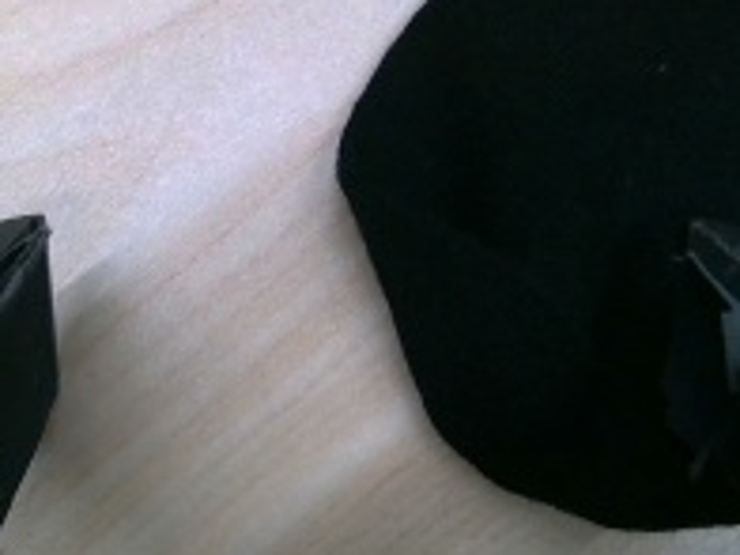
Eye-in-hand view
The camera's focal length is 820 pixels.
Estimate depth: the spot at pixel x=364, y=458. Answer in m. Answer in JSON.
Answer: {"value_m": 0.104}
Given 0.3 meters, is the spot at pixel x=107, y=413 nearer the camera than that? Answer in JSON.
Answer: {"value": true}
